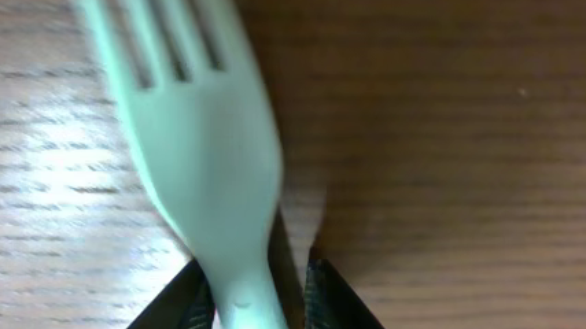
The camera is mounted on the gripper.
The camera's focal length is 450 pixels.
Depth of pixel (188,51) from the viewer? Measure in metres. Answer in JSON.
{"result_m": 0.074}
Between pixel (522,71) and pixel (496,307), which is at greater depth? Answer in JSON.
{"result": "pixel (496,307)"}
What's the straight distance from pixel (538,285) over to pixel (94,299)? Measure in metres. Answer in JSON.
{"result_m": 0.098}
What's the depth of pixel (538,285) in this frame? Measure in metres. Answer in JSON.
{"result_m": 0.103}
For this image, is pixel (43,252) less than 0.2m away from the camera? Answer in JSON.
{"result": true}
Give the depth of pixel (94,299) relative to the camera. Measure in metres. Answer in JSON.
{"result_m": 0.098}
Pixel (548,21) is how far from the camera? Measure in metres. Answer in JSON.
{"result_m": 0.077}
